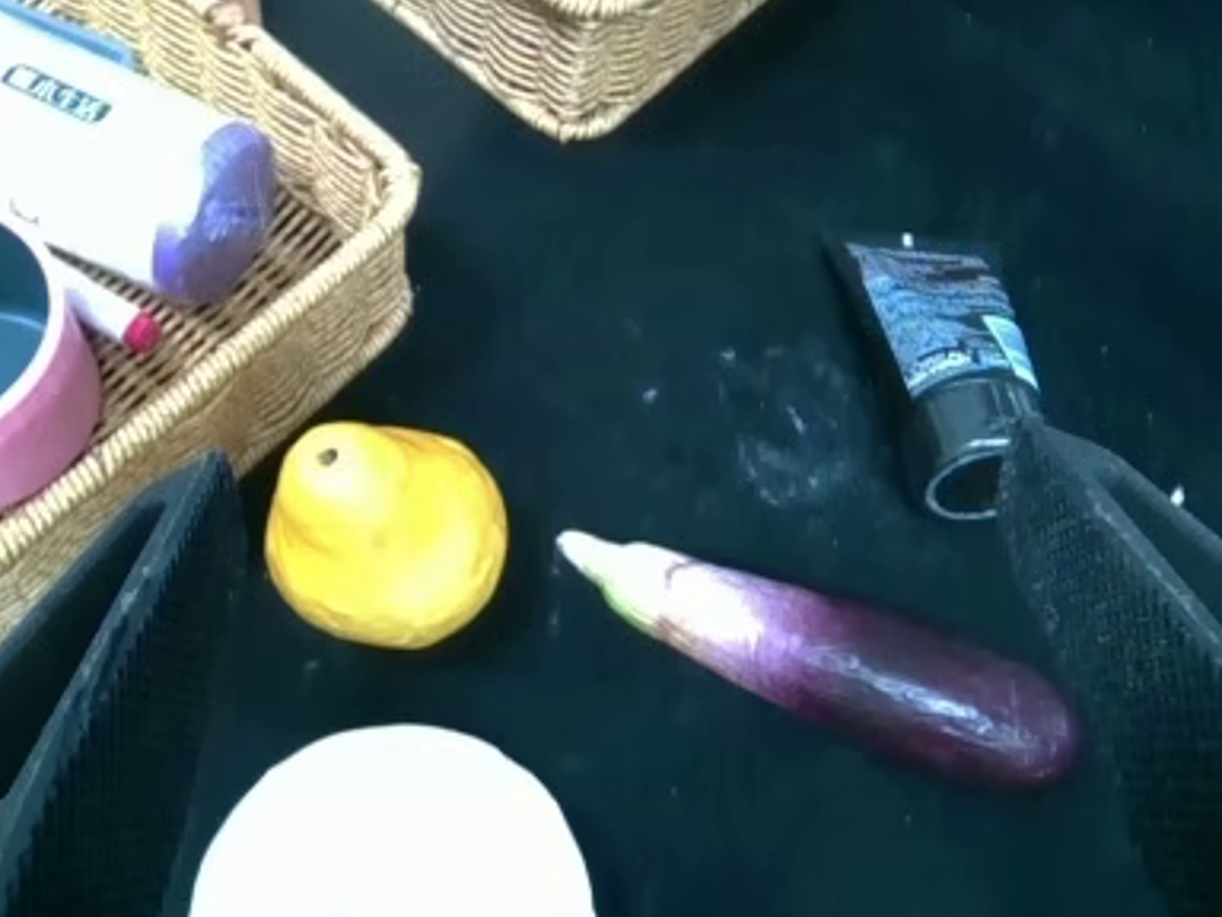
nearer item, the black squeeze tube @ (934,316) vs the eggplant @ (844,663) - the eggplant
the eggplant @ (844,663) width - 3.8 cm
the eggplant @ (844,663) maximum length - 17.1 cm
